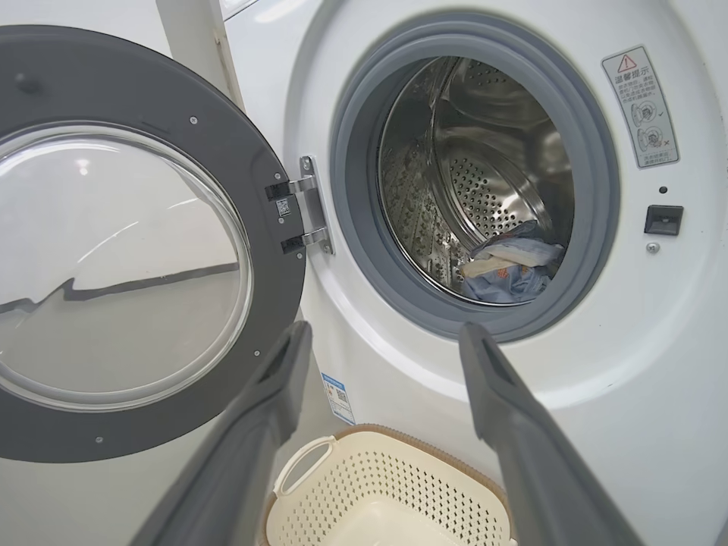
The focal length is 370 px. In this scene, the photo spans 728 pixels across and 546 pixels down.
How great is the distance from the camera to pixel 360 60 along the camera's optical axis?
14.62 inches

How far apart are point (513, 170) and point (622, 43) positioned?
17.07 inches

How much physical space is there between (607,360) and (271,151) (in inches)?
16.48

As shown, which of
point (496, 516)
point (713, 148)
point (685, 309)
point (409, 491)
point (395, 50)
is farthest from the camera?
point (409, 491)

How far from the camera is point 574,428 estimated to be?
36.0 centimetres

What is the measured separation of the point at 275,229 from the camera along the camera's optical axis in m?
0.476

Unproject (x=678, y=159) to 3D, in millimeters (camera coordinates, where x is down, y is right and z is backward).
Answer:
(-75, 208, -237)

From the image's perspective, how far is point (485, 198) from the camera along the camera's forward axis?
67.3 cm

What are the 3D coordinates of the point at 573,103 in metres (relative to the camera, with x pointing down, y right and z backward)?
(-0.123, 0.152, -0.264)

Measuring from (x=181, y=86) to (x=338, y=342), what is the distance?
1.315 feet

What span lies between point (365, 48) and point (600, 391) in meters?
0.389

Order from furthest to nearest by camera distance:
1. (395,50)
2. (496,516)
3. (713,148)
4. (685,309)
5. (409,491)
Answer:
1. (409,491)
2. (496,516)
3. (395,50)
4. (685,309)
5. (713,148)

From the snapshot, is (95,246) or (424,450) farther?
(424,450)

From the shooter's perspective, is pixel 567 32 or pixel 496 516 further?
pixel 496 516

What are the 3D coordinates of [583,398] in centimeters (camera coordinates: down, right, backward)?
(11.8, 20.5, -34.3)

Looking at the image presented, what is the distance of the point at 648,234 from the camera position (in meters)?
0.267

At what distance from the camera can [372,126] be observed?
44.7 centimetres

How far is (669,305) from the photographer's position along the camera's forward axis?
27.1cm

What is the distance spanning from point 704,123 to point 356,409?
0.595m

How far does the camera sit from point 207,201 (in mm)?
414

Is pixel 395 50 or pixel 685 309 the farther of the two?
pixel 395 50

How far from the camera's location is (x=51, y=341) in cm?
35.9

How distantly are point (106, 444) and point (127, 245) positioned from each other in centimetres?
22.7
